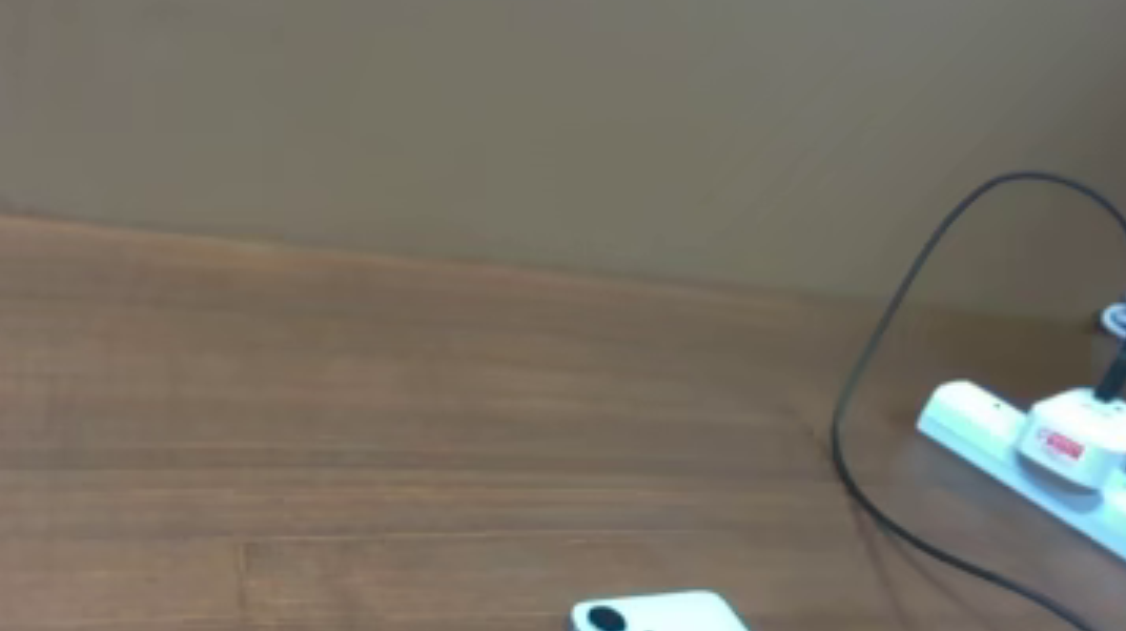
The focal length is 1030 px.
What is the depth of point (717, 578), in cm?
42.4
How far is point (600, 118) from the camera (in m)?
0.635
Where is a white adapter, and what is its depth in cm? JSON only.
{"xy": [1092, 436], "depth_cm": 51.4}
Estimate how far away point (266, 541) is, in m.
0.380
